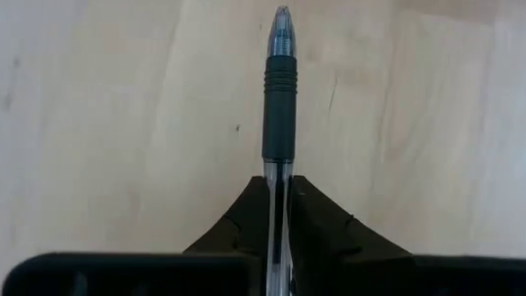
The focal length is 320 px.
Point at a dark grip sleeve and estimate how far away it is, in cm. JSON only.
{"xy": [279, 102], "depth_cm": 10.5}
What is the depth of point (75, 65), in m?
0.139
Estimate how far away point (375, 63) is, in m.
0.140
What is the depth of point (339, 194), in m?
0.134
